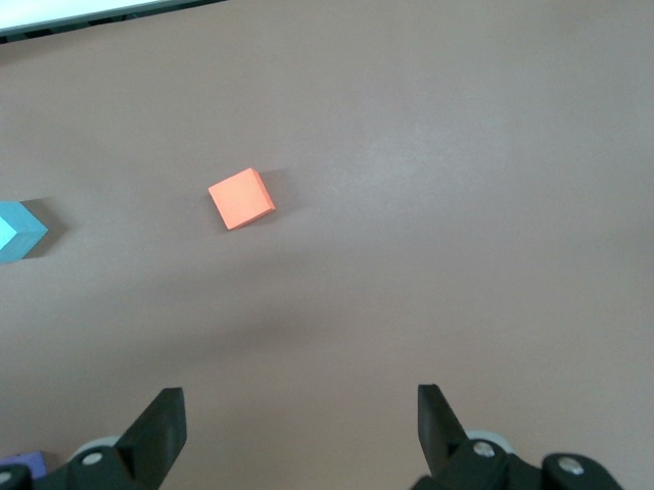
Q1. How far is the orange cube at (241, 198) from where the fingertips are? Roughly is fine. Spell it out.
A1. thirty-eight centimetres

